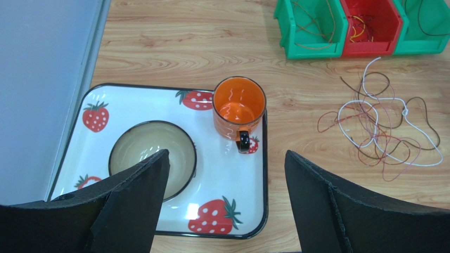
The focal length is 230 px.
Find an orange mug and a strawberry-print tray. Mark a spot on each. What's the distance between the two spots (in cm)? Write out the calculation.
Orange mug: at (239, 101), depth ≈ 44.4 cm
Strawberry-print tray: at (218, 209), depth ≈ 38.3 cm
Gap in the image plane ≈ 19.3 cm
Depth gap = 44.4 − 38.3 = 6.1 cm
Distance = √(gap in the image plane² + depth gap²) = √(19.3² + 6.1²) = 20.2 cm
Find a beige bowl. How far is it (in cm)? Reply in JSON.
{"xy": [156, 135], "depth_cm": 37.2}
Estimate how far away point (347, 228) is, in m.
0.071
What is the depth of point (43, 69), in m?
0.419
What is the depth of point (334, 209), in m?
0.080
